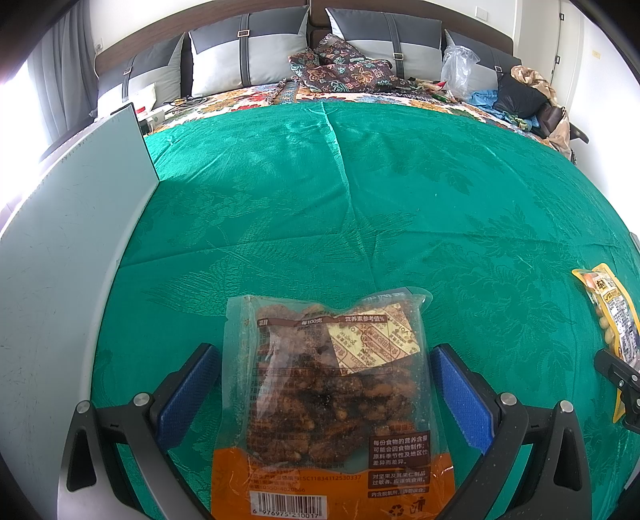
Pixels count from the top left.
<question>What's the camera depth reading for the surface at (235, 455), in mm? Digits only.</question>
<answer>65</answer>
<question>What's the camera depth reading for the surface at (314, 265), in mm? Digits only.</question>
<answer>144</answer>
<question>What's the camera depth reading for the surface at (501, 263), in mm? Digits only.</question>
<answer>145</answer>
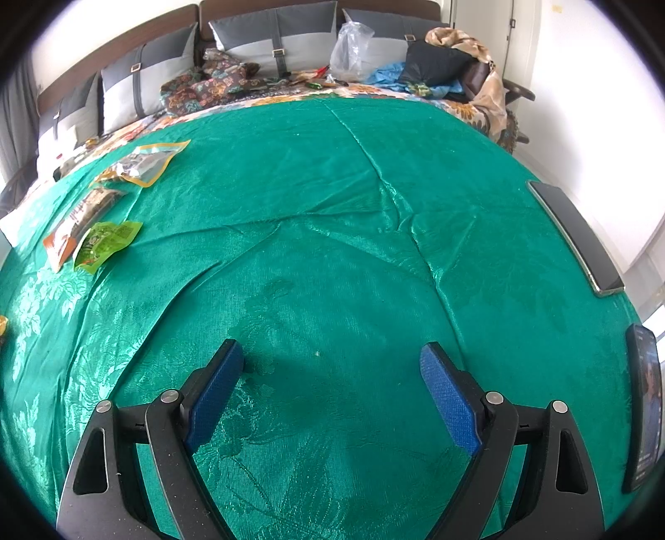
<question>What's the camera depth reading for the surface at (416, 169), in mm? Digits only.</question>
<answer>227</answer>
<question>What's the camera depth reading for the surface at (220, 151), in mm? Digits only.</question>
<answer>264</answer>
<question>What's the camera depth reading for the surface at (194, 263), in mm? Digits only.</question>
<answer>155</answer>
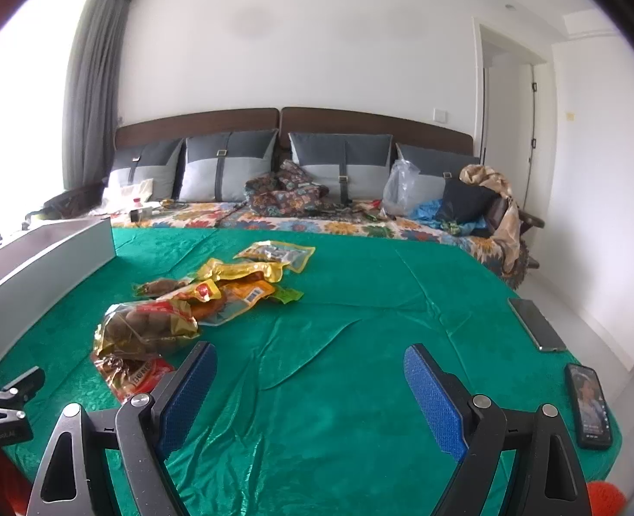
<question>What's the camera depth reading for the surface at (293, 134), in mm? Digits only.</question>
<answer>1430</answer>
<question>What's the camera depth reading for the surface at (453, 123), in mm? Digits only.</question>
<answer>1502</answer>
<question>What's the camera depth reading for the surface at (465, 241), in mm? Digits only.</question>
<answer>1063</answer>
